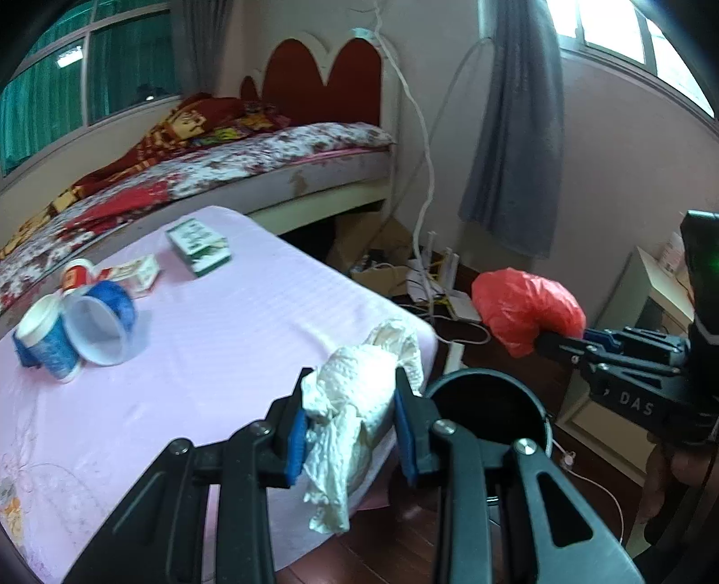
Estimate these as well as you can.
* **distance camera to point (x=339, y=461):** 0.080 m.
* **depth at point (x=439, y=176):** 0.896 m.
* **estimated depth of point (x=401, y=344):** 0.119 m.
* **distance from camera to point (x=253, y=310):** 0.263 m.
* **point (x=492, y=263) distance from viewpoint:** 0.908 m.
* **nearest to cam (point (x=307, y=92)|point (x=333, y=431)):** Point (x=333, y=431).
